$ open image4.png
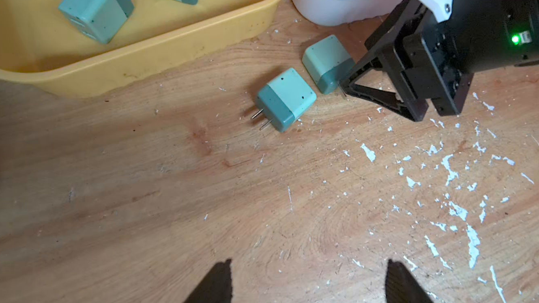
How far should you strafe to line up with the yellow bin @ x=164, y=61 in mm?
121 mm left
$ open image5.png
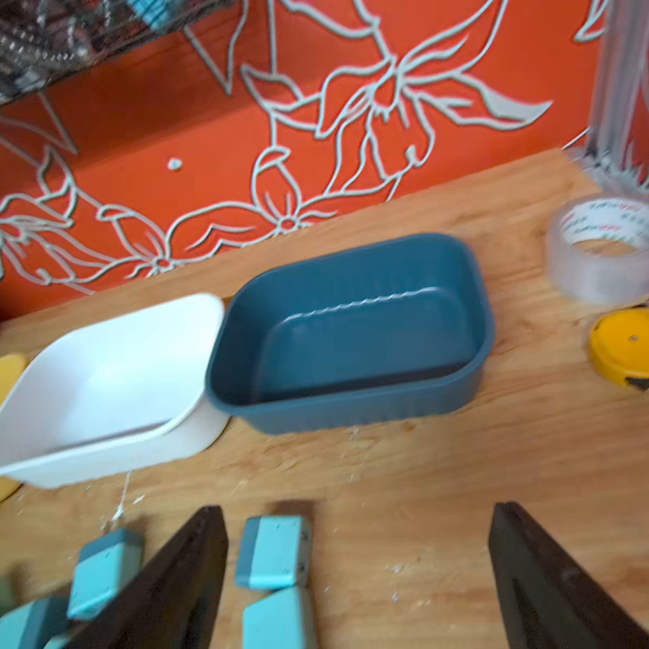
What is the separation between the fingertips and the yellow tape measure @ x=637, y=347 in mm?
275 mm
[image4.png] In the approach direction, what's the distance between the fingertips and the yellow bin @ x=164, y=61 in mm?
167 mm
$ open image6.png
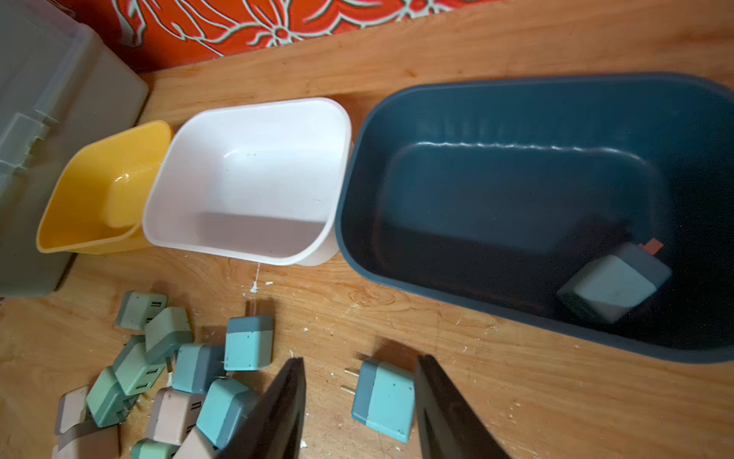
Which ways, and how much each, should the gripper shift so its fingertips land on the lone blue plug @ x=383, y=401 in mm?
18 mm right, then 113 mm down, then 57 mm forward
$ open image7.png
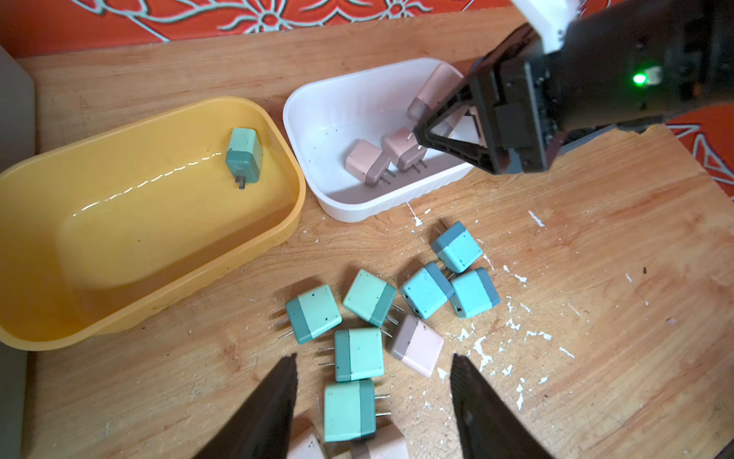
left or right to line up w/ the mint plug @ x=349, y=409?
left
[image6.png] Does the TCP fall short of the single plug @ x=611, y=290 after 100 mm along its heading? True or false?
false
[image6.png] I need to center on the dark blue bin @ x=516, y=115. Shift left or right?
right
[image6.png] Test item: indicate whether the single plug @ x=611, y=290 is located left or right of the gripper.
right
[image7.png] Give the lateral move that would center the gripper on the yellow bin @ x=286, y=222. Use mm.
78 mm left
